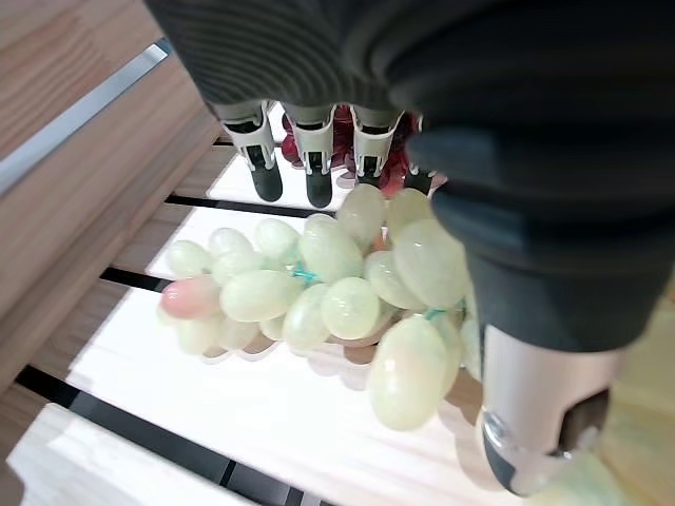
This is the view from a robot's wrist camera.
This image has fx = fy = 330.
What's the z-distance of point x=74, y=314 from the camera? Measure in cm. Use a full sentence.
Point x=74, y=314 lies at roughly 20.7 cm from the camera.

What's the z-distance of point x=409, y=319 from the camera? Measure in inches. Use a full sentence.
The range from the camera to point x=409, y=319 is 4.7 in.

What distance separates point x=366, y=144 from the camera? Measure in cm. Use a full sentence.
From where the picture was taken, point x=366, y=144 is about 14.2 cm away.

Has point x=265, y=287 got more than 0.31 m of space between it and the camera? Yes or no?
No.

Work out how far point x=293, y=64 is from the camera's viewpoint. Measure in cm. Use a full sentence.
The range from the camera to point x=293, y=64 is 7.0 cm.

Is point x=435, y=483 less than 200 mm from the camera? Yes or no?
Yes.

